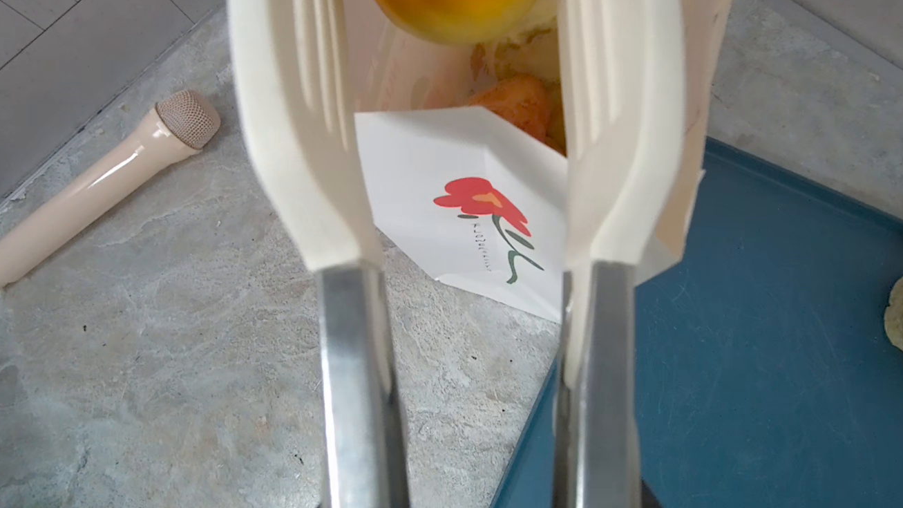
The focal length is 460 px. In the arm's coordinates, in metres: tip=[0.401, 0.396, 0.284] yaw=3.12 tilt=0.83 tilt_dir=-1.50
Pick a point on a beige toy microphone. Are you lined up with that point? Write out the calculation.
Beige toy microphone: pixel (181, 123)
Spot straight below the gripper: (511, 408)
Error right in the picture ~ -0.271 m
Error up in the picture ~ 0.211 m
Picture right, in the arm's axes = (cos(yaw), sin(yaw)) = (cos(3.12), sin(3.12)) = (-1.000, 0.022)
Picture up, in the arm's axes = (-sin(yaw), cos(yaw)) = (-0.022, -1.000)
Move = error right * picture right + error up * picture up = -0.271 * (-1.000, 0.022) + 0.211 * (-0.022, -1.000) = (0.266, -0.217) m
Goal = tip + move = (0.401, 0.396) + (0.266, -0.217) = (0.667, 0.179) m
Length of the move = sqrt(0.266**2 + (-0.217)**2) = 0.343 m
Lined up (within 0.02 m)? 0.343 >= 0.02, so no
